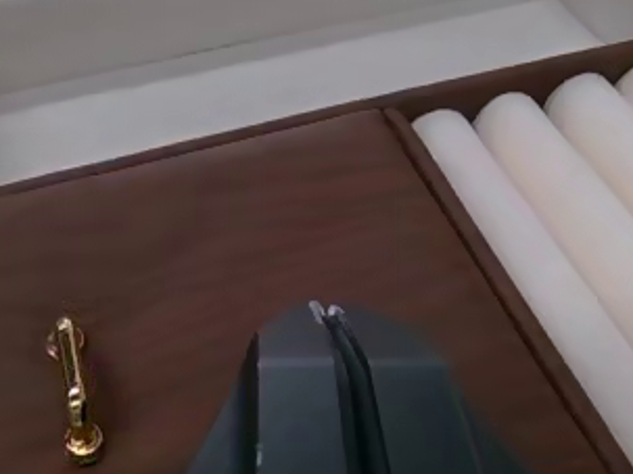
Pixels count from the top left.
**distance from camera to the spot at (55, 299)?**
0.114 metres.

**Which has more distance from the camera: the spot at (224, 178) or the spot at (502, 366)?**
The spot at (224, 178).

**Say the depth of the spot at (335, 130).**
0.139 metres.

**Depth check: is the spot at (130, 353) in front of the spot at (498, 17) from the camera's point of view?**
Yes.

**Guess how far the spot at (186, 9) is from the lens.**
0.179 metres.

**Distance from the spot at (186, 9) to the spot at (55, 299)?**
0.088 metres.

